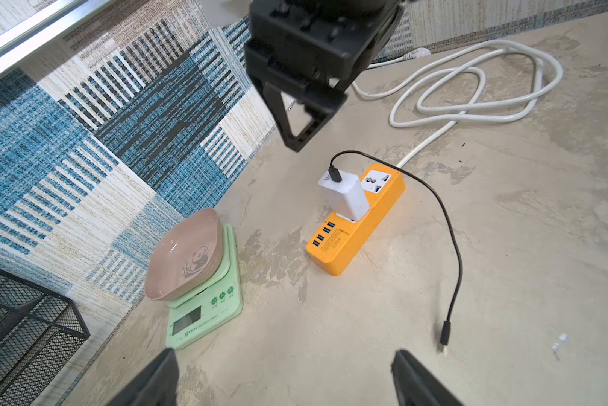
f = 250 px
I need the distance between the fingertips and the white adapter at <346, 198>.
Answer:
approximately 0.226 m
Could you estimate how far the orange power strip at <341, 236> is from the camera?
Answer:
approximately 0.316 m
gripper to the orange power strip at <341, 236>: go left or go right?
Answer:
right
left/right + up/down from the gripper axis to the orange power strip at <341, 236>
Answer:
0.066 m right, 0.073 m down
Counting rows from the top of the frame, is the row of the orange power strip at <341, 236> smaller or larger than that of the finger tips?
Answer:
smaller
